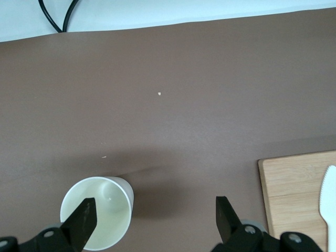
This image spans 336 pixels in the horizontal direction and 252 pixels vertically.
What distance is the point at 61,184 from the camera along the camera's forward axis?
0.297 metres

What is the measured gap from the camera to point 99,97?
31.5 cm

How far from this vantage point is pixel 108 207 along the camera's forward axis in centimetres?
29.2

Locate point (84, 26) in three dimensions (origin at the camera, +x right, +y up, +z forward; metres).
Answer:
(-0.141, 0.167, 0.336)

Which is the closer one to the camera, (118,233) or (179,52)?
(118,233)

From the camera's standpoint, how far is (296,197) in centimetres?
28.4

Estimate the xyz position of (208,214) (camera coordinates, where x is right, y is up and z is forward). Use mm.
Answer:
(57, -127, 294)

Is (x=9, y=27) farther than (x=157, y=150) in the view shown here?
Yes

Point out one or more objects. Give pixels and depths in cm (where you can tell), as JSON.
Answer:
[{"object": "white plastic knife", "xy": [328, 201]}, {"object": "wooden cutting board", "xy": [294, 183], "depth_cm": 28.6}]

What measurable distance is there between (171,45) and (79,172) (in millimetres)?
242

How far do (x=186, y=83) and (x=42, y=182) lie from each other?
26.3 centimetres

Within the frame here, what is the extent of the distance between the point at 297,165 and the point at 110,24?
1.197 feet

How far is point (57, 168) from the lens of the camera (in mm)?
300

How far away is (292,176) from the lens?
28.8 centimetres

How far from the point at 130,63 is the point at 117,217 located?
231 millimetres

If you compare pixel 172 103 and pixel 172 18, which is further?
pixel 172 18

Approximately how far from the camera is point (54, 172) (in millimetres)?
300

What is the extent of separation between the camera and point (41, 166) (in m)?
0.300
